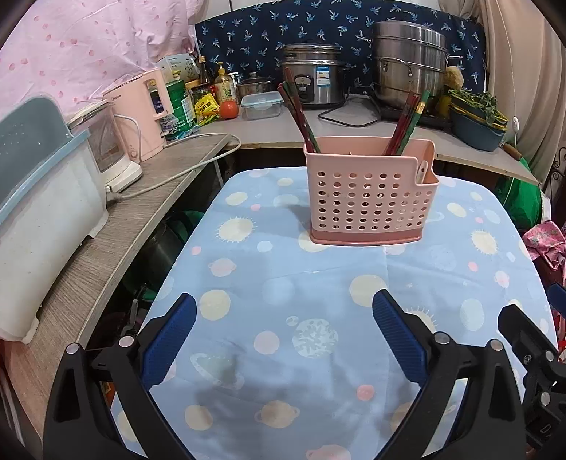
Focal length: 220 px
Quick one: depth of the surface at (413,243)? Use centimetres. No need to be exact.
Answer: 31
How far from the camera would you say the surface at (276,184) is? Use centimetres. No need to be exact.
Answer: 47
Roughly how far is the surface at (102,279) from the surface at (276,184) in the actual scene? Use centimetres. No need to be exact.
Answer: 38
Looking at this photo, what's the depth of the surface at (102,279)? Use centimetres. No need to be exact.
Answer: 24
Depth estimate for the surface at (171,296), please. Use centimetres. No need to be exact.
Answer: 29
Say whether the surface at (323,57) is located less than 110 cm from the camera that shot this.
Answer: Yes
